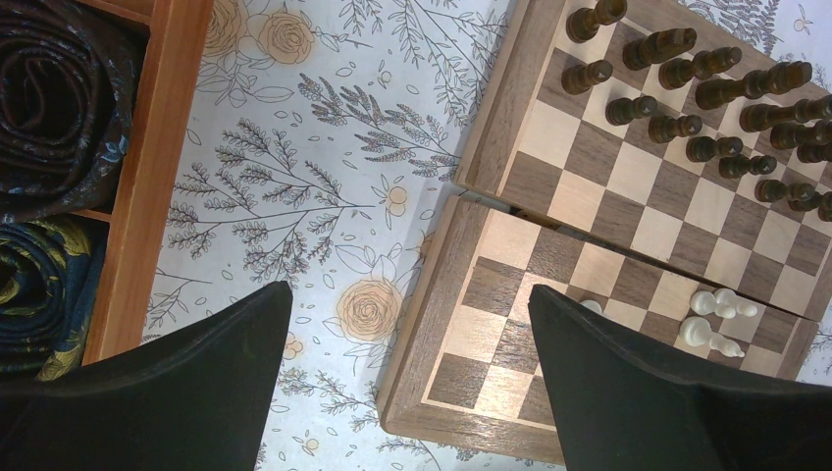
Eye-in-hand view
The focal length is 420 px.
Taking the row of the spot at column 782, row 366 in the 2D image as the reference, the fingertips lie above it.
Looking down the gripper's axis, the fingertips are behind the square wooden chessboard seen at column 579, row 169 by 107 mm.
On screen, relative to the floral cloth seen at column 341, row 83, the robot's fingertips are lower.
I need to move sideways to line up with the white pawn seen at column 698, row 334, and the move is 183 mm right.
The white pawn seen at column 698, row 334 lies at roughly 270 mm from the camera.
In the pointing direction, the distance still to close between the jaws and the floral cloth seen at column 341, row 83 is 136 mm.
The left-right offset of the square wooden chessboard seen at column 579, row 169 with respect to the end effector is 96 mm right.
